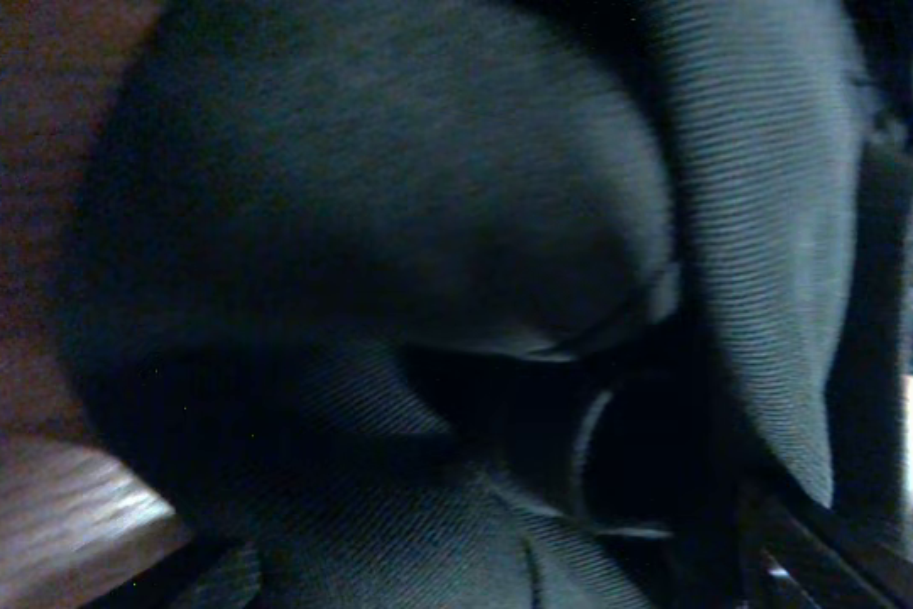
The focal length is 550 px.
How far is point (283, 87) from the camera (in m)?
0.075
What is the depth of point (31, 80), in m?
0.072
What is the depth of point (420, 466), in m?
0.086
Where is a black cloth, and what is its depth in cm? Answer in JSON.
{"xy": [491, 269], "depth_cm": 8.3}
